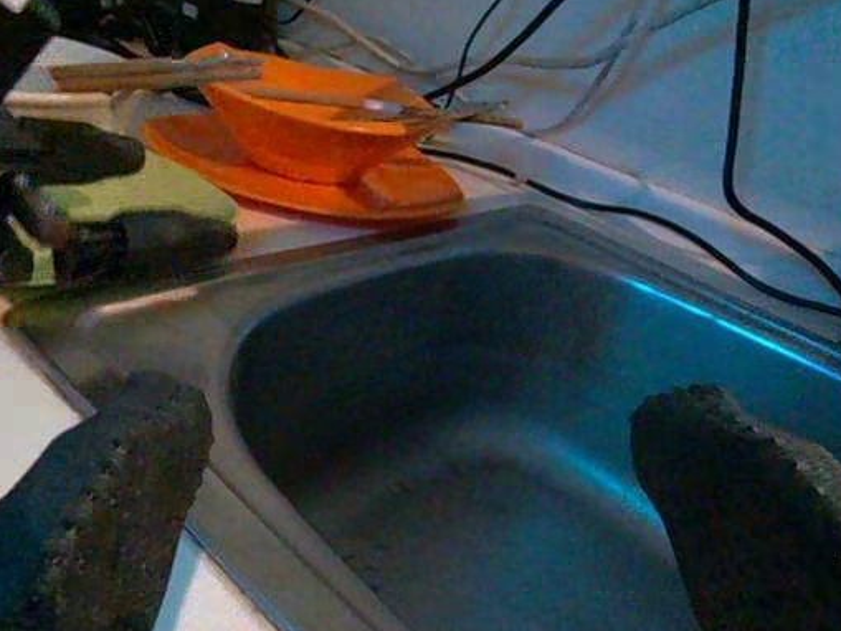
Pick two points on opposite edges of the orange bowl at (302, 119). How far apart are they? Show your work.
Physical size ≈ 12.9 cm
Endpoints: (210, 102), (413, 141)
Apparent size = √((413 - 210)² + (141 - 102)²) = 207 px
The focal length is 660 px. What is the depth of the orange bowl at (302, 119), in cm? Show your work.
Distance = focal length × physical size / apparent size = 660 × 12.9 / 207 = 41.1 cm
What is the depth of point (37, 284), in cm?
26.8
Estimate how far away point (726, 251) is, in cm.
48.7
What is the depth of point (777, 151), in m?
0.45
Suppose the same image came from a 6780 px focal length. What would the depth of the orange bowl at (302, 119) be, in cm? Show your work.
Distance = focal length × physical size / apparent size = 6780 × 12.9 / 207 = 422.5 cm
